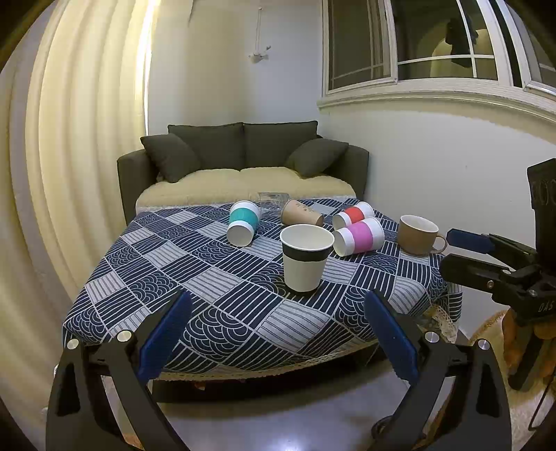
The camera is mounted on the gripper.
In the actual world, the mug at (417, 234) is how far from the pink cup at (360, 236)? Answer in centimeters. A rough figure will do. Answer in JSON.
Answer:
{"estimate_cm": 14}
In the actual world, the banded cup at (306, 256) is how far from the teal cup at (243, 222)? Answer in centimeters. A rough figure will do. Answer in JSON.
Answer:
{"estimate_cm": 19}
In the actual world, the table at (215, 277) is how far from the red cup at (353, 214)? Answer in centimeters. A rough figure will do. Answer in JSON.
Answer:
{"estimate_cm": 33}
The brown cup at (301, 212) or the pink cup at (360, 236): which one is farther away from the camera? Answer in JSON.
Answer:
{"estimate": "brown cup"}
From this photo, how wide is the teal cup at (243, 222)? Answer in centimeters. A rough figure will do. Answer in JSON.
Answer:
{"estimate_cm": 6}
I'm trying to figure out if the banded cup at (306, 256) or the mug is closer to the camera. Which? Answer in JSON.
Answer:
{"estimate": "banded cup"}
